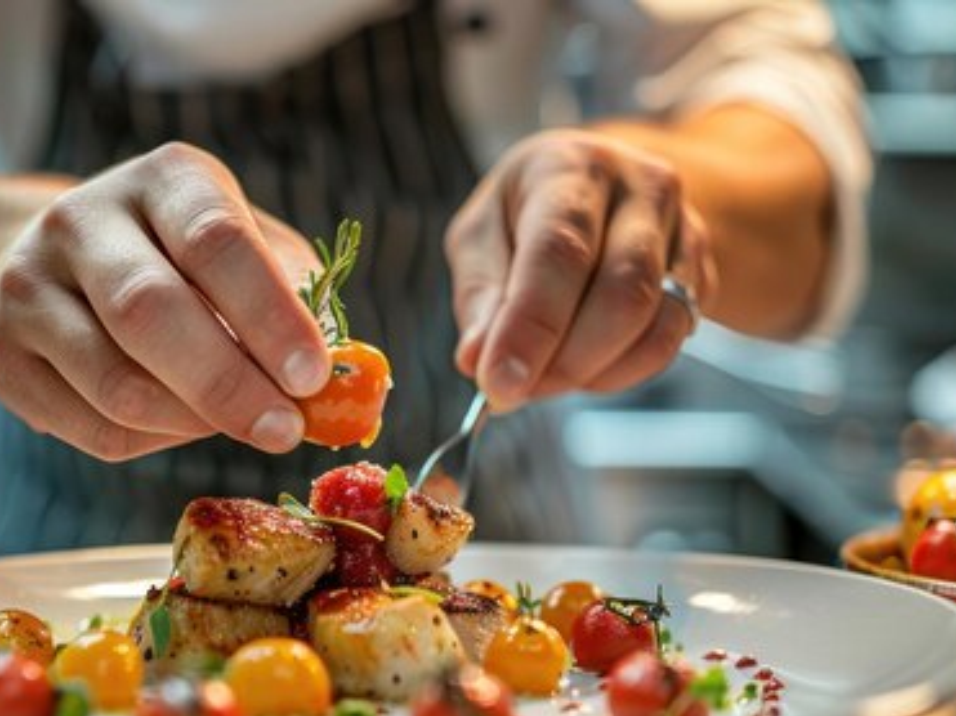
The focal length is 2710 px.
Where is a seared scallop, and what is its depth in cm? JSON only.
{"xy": [251, 552], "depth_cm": 66.8}
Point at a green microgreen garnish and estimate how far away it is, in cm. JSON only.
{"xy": [333, 282], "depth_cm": 68.5}
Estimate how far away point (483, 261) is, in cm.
79.9
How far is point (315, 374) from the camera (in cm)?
65.5
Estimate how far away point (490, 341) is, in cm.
74.7
